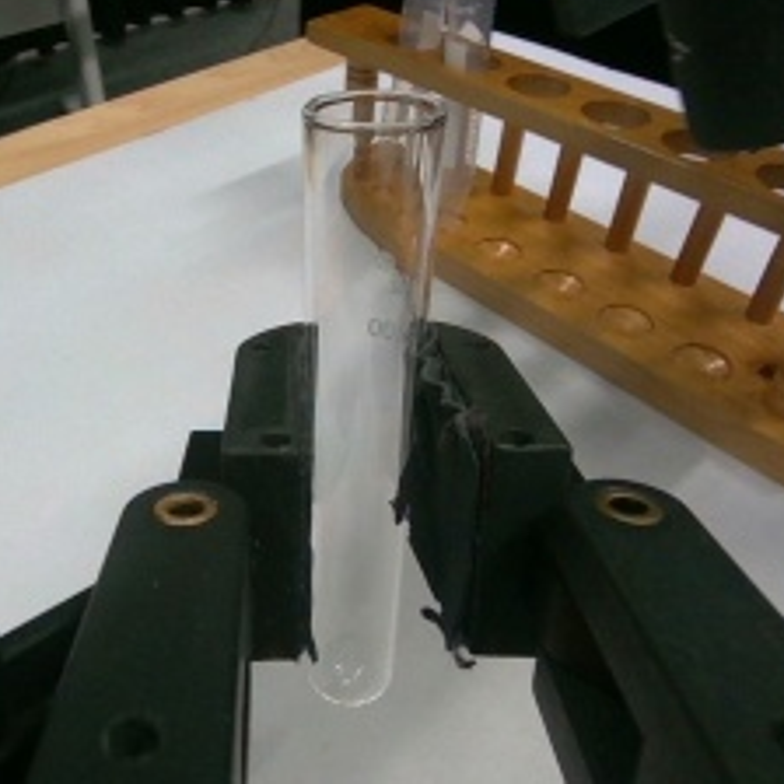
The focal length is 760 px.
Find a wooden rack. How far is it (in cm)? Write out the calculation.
Location: (761, 376)
Endpoints: (572, 355), (658, 107)
Size in pixels = √((658 − 572)² + (355 − 107)²) = 262 px
True size ≈ 9.0 cm
Depth = focal length × true size / size in pixels = 760 × 9.0 / 262 = 26.1 cm
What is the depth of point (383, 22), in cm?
31.7
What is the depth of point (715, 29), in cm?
8.3
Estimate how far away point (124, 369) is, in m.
0.287
